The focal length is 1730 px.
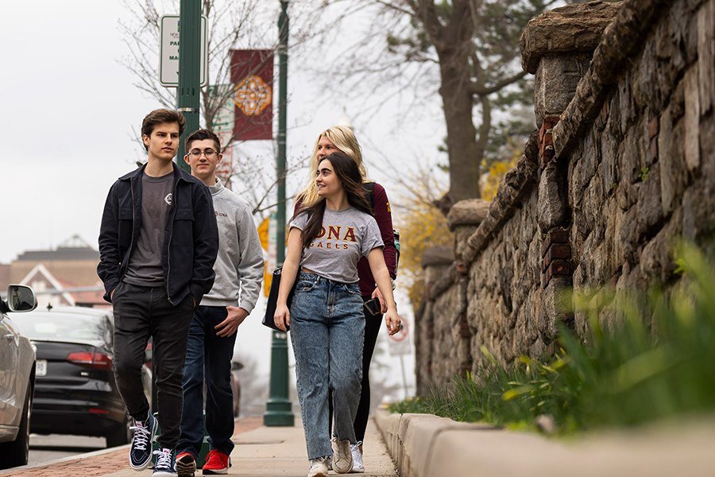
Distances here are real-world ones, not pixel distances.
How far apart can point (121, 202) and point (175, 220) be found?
33cm

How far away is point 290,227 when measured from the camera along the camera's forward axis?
414 inches

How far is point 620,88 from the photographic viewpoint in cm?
759

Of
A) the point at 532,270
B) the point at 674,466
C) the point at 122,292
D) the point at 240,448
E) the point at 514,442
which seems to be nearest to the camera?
the point at 674,466

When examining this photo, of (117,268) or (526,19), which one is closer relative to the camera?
(117,268)

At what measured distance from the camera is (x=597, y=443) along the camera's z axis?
3.24 metres

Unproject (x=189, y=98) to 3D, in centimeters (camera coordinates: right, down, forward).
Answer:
(-129, -108, 1332)

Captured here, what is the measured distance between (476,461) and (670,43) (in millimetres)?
2839

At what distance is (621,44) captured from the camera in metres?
6.99

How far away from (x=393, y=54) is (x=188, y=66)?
23830mm

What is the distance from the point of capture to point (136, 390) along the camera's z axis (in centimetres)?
1012

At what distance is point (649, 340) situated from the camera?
5.45 meters

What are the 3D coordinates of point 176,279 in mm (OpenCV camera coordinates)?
(-1040, 235, 9980)

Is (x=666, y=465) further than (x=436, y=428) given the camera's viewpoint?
No

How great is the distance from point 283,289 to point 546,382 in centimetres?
390

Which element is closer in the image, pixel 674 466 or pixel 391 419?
pixel 674 466

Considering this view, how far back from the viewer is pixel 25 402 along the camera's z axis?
1400 cm

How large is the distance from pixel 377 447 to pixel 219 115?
6.98 metres

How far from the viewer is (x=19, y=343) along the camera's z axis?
543 inches

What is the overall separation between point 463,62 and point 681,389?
31648 mm

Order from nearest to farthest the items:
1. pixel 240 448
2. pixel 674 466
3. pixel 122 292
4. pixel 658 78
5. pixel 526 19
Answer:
pixel 674 466, pixel 658 78, pixel 122 292, pixel 240 448, pixel 526 19

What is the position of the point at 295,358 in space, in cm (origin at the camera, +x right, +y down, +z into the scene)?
(-35, 69, 994)

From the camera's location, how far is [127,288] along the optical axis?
995 cm
